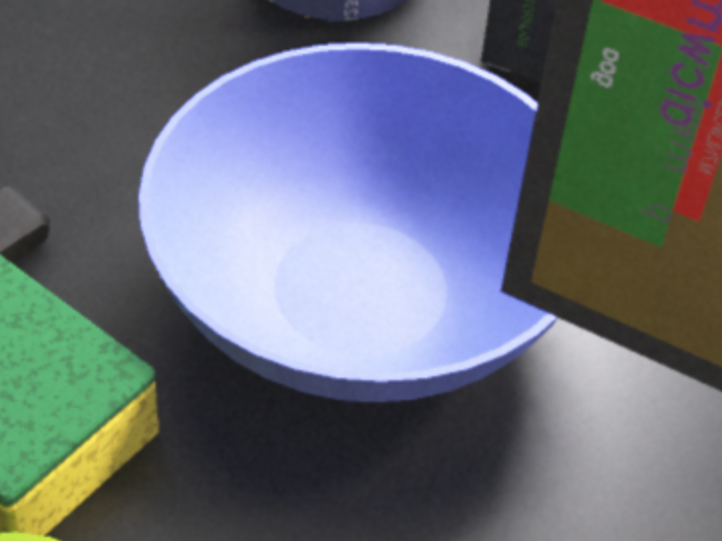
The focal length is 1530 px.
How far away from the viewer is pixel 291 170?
627 mm

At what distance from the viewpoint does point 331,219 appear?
62.6 cm

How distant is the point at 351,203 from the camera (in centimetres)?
63.1

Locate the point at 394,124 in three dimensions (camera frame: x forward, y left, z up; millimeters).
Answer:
(631, -14, 60)

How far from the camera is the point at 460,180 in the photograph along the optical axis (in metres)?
0.625

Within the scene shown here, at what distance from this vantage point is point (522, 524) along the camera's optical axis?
0.543m

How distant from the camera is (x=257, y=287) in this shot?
0.599m

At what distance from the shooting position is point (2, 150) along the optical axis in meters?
0.647

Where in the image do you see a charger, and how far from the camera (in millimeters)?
(0, 221), 598 millimeters

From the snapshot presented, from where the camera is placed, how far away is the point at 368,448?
560mm

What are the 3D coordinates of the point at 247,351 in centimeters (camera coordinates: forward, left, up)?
(51.6, 3.8, -2.7)
